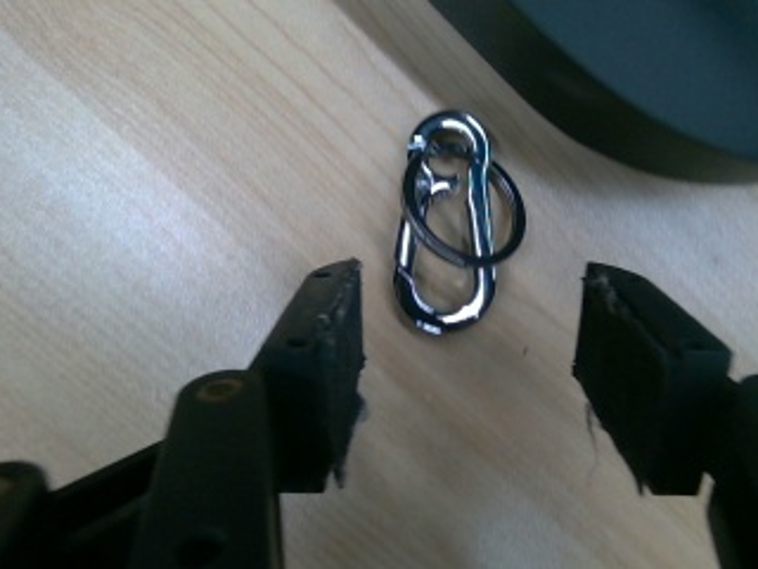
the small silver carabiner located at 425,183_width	2.8 centimeters.
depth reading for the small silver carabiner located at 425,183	11.9 centimeters.
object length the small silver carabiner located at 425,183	5.0 centimeters.
